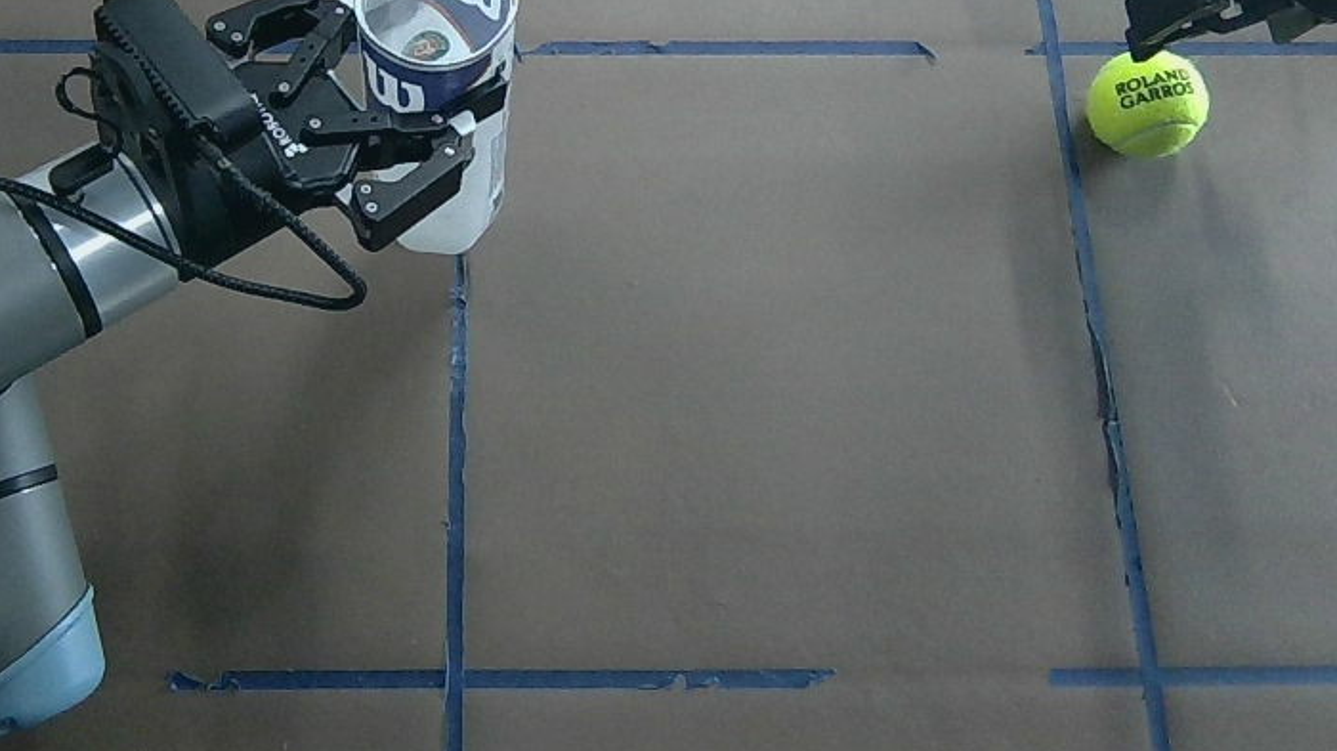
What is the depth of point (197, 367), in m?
0.82
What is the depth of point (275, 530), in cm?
78.6
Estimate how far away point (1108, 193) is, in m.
0.86
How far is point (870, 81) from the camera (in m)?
0.89
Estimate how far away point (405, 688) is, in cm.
75.6
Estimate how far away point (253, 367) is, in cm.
82.1
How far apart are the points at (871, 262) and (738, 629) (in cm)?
24.5
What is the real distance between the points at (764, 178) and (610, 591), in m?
0.28
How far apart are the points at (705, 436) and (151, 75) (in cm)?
43.1
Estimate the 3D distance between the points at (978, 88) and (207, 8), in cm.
52.1
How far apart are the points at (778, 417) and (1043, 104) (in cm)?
28.6
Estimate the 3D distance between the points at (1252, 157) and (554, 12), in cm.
46.5
